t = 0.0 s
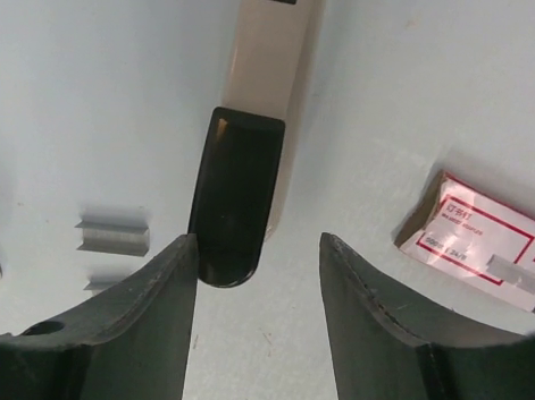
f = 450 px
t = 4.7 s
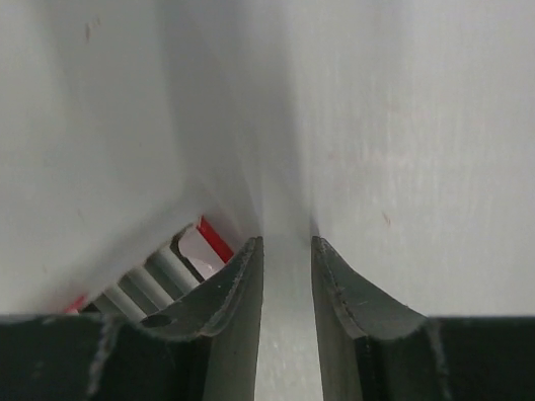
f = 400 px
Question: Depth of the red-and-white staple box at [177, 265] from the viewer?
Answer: 15.6 cm

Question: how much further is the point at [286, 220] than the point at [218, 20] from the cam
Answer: 2.3 cm

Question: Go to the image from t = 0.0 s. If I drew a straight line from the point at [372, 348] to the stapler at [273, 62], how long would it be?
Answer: 9.9 cm

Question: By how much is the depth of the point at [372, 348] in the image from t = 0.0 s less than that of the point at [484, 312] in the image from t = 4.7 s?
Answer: 8.0 cm

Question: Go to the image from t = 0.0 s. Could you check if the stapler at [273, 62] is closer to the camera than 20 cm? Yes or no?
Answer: Yes

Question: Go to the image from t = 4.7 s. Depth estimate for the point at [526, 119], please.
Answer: 13.3 cm

